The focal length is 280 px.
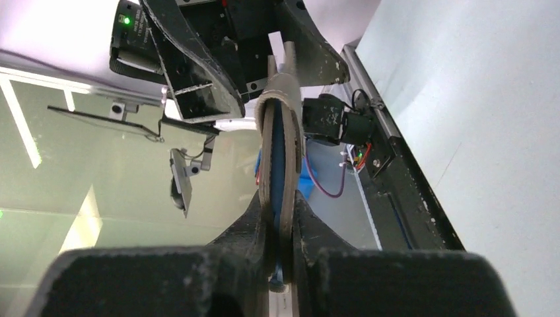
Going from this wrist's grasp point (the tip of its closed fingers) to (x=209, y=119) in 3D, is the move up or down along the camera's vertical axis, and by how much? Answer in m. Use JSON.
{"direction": "up", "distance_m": 0.046}

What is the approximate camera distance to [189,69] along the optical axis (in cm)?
21.0

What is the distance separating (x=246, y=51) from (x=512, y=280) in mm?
348

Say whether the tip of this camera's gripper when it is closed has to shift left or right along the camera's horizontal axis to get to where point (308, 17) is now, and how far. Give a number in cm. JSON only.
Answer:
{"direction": "right", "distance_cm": 2.2}

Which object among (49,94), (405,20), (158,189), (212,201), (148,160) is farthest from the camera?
(212,201)

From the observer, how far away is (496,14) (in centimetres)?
35.4

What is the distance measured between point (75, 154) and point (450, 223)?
1416 mm

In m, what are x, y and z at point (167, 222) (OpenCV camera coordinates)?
(-0.656, 0.357, 1.618)

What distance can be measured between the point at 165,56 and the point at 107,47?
26.08 inches

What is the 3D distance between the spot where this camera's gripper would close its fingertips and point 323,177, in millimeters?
625

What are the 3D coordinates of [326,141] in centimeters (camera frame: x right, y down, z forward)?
(8.3, -3.4, 53.3)

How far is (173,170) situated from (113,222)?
102.8cm

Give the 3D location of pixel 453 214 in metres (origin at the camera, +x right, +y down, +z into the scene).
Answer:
(0.223, 0.072, 0.367)

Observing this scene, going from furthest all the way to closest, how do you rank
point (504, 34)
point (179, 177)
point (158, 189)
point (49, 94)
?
point (158, 189), point (49, 94), point (179, 177), point (504, 34)

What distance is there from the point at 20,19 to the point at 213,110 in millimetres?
789

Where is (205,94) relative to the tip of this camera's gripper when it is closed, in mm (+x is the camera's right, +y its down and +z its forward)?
(-54, -63, 51)

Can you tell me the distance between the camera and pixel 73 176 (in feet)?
4.251

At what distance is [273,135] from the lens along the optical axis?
0.106 metres

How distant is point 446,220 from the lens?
37.9 cm

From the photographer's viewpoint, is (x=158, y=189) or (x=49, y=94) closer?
(x=49, y=94)

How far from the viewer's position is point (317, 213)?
2.486 ft

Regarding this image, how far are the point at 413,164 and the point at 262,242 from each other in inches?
17.15

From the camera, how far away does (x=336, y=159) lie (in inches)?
27.80

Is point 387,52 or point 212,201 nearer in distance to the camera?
point 387,52

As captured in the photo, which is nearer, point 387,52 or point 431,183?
point 431,183

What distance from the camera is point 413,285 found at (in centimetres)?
3.2

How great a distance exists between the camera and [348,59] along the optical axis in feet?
2.425
